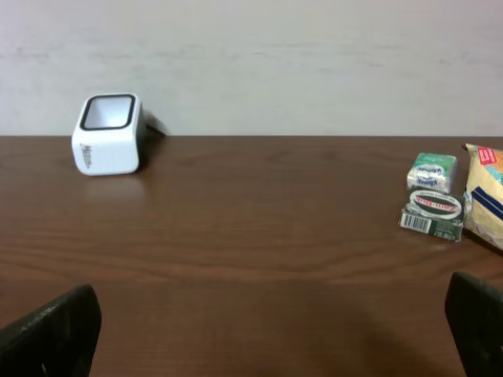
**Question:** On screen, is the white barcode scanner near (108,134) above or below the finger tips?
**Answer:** above

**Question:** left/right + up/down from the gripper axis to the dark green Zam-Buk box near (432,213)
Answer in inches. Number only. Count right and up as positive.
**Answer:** (+7.3, -4.4)

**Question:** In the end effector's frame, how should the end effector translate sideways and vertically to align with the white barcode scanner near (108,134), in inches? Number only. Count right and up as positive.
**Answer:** (-8.5, -2.2)

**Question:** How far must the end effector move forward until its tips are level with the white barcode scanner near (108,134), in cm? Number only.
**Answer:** 37.7

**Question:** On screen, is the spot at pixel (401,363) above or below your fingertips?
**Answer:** below

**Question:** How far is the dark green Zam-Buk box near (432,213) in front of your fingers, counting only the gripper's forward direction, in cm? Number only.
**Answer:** 26.1

